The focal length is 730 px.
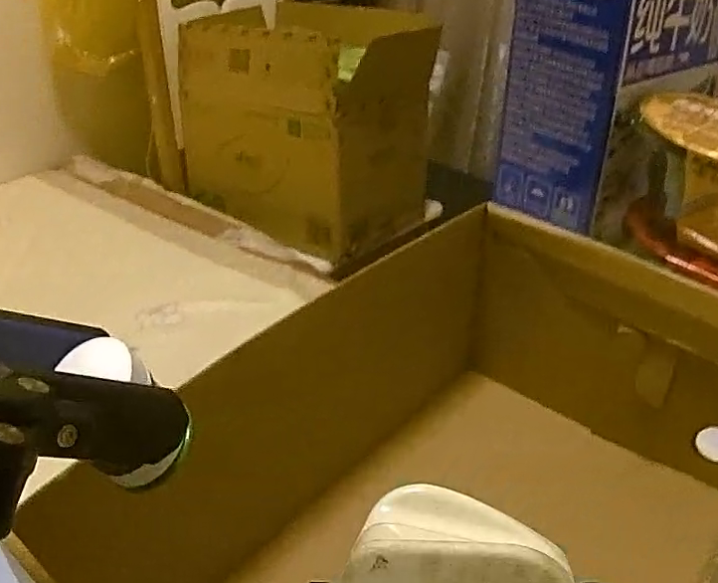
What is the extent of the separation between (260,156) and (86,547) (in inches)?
41.91

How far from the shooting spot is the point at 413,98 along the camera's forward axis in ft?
4.125

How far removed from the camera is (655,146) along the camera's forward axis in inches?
18.29

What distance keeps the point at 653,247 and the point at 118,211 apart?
112.4cm

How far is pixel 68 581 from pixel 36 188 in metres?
1.422

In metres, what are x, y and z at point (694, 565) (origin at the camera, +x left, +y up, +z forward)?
(-0.186, -0.149, 0.362)

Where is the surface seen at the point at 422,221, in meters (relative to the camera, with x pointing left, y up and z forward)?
(-0.121, 0.138, 1.455)

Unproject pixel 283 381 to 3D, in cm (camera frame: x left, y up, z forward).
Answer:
(3.6, -4.2, 35.4)

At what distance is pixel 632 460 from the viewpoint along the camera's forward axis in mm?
434

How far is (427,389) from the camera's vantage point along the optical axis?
474 millimetres

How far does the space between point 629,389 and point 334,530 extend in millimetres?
195

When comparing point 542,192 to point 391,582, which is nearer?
point 391,582

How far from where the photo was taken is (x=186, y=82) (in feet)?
4.399

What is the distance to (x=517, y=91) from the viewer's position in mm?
537

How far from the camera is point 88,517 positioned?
0.273 meters

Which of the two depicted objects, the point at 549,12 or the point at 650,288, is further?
the point at 549,12

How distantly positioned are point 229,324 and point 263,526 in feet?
2.252

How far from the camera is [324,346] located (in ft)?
1.216

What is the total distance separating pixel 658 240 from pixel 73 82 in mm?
1396

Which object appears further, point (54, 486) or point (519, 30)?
point (519, 30)

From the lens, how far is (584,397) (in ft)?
1.483

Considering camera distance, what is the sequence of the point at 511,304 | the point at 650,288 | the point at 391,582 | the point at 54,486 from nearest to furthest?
the point at 391,582 < the point at 54,486 < the point at 650,288 < the point at 511,304

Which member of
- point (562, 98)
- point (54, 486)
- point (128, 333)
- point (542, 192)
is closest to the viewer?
point (54, 486)
